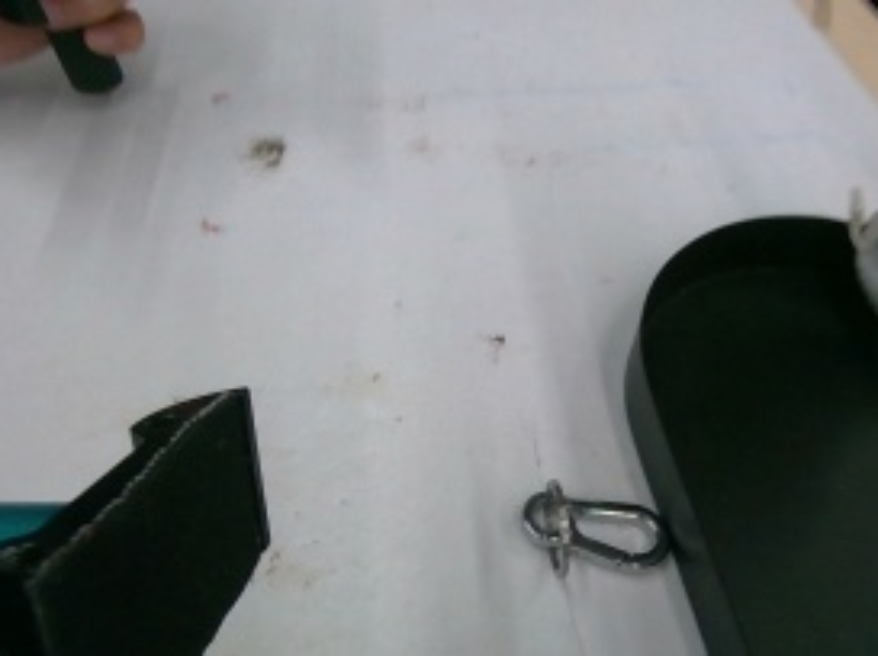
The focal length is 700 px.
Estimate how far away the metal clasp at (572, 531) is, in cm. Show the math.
Actual size: about 4.6 cm
Opposite edges: (525, 517), (660, 559)
Size in pixels = sqrt((660 - 525)^2 + (559 - 517)^2) = 141 px
Distance from the camera = focal length * actual size / size in pixels = 700 * 4.6 / 141 = 22.8 cm
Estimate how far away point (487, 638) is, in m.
0.210
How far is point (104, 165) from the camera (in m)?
0.321
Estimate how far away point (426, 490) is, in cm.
23.7
